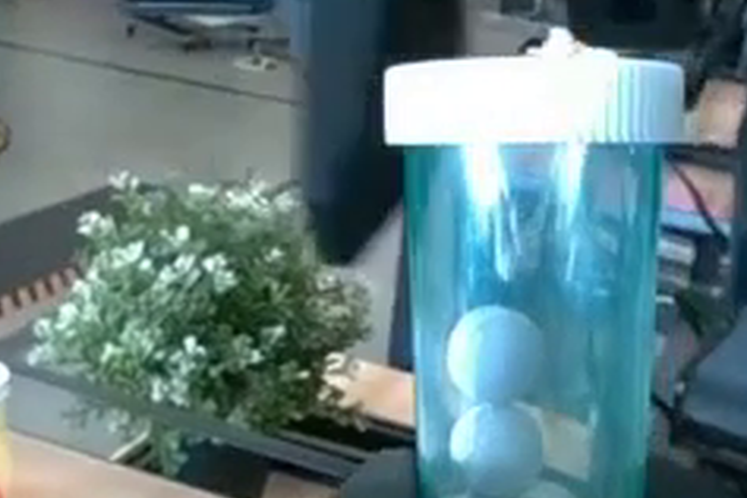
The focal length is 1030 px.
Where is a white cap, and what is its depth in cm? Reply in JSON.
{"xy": [556, 96], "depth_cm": 8.6}
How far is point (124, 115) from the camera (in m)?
4.623
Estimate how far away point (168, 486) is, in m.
0.428
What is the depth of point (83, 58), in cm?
545.3
